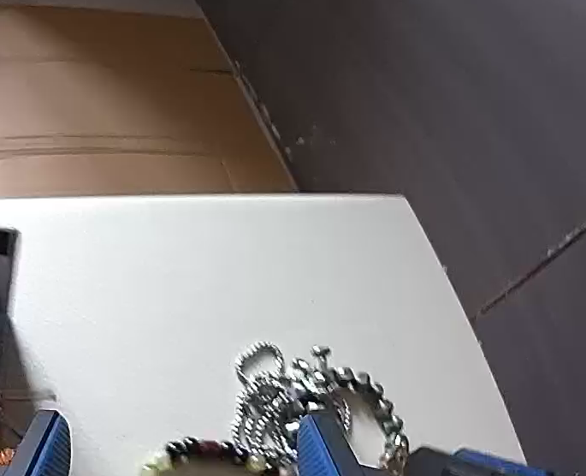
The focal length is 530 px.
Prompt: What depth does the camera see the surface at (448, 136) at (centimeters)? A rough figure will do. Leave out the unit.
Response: 75

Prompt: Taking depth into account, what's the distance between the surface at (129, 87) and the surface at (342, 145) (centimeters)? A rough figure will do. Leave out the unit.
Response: 44

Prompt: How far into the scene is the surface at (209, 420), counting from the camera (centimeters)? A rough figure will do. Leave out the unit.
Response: 21

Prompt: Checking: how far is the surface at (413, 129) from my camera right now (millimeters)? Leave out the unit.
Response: 797

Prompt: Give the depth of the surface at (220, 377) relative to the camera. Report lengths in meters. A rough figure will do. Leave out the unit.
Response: 0.23

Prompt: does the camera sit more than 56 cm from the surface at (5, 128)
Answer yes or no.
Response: Yes.

